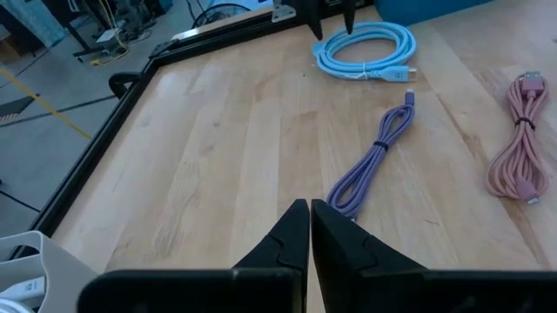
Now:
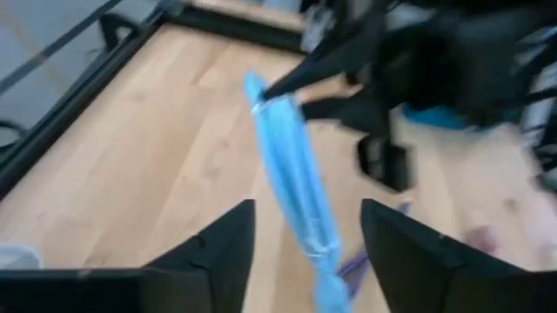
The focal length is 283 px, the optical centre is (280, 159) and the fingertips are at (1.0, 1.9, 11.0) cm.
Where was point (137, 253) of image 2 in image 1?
[151, 233]
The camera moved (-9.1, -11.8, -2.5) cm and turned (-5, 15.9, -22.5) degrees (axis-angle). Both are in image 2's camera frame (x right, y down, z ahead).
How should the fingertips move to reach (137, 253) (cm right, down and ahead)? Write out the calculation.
In image 1: (151, 233)
Lens distortion: small
With the camera's turn undone = (151, 233) rotated by (5, -15.9, 22.5) degrees = (25, 138)
Shift in y = 138 − 253 = -115 px
Pixels from centre = 138 − 159 = -21 px
Depth = (focal length × move down − pixels from centre × move ahead) ÷ shift = (283 × (-11.8) − (-21) × (-2.5)) ÷ (-115) = (-3339.4 − 52.5) ÷ (-115) = -3391.9 ÷ (-115) = 29.5 cm
Right of the camera ≈ -15.1 cm
Down from the camera ≈ 9.9 cm
From the fingertips = (right, down, depth) − fingertips = (-15.1, 9.9, 29.5) − (1.0, 1.9, 11.0) = (-16.1, 8.0, 18.5) cm
Between the fingers? no
